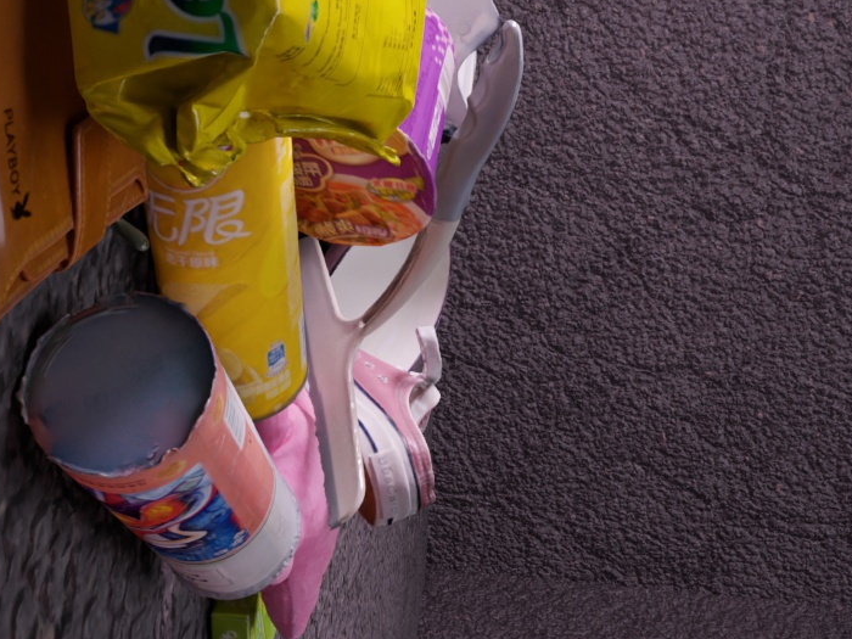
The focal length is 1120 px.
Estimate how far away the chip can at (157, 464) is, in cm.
47.7
